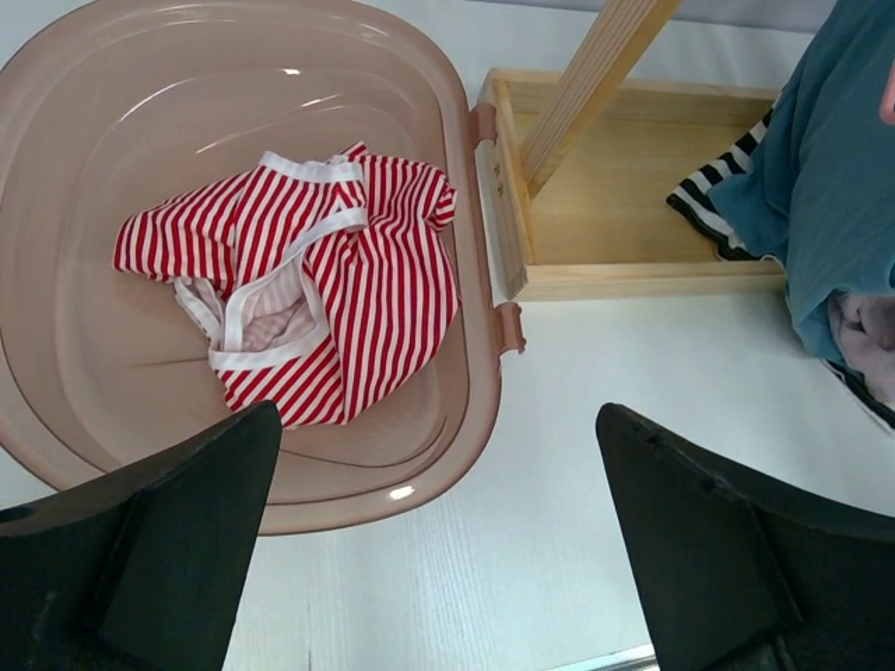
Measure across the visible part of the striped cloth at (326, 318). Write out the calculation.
Physical size ≈ 19.9 cm
Endpoints: (256, 168), (368, 407)
Size in pixels = √((368 − 256)² + (407 − 168)²) = 264 px
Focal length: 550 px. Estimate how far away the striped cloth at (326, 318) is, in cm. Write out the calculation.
Depth = focal length × physical size ÷ size in pixels = 550 × 19.9 ÷ 264 = 41.5 cm
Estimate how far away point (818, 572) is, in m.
0.06
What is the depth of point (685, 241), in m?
0.59
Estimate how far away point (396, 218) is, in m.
0.41
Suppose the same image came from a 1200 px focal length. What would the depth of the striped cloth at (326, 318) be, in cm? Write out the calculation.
Depth = focal length × physical size ÷ size in pixels = 1200 × 19.9 ÷ 264 = 90.5 cm
